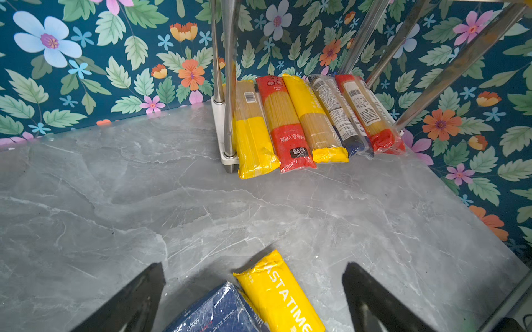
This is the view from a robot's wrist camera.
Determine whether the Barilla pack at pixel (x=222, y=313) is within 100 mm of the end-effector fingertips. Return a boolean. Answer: false
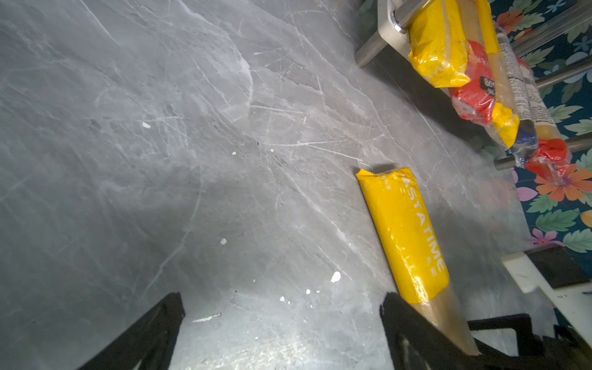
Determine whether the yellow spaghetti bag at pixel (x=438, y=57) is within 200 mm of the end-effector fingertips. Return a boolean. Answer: false
